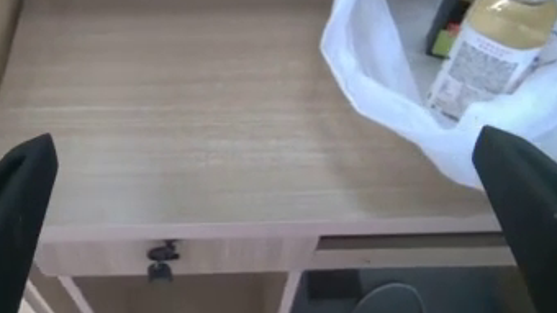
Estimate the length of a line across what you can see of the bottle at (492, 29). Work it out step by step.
Physical size ≈ 6.1 cm
Edges: (465, 16), (539, 52)
Size in pixels = √((539 − 465)² + (52 − 16)²) = 82 px
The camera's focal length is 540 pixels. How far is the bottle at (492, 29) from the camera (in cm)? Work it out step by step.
Depth = focal length × physical size / size in pixels = 540 × 6.1 / 82 = 40.2 cm
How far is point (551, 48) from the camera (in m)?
0.441
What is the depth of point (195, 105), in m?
0.540
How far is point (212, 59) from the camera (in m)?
0.575
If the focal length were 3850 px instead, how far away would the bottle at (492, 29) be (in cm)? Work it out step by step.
Depth = focal length × physical size / size in pixels = 3850 × 6.1 / 82 = 286.4 cm
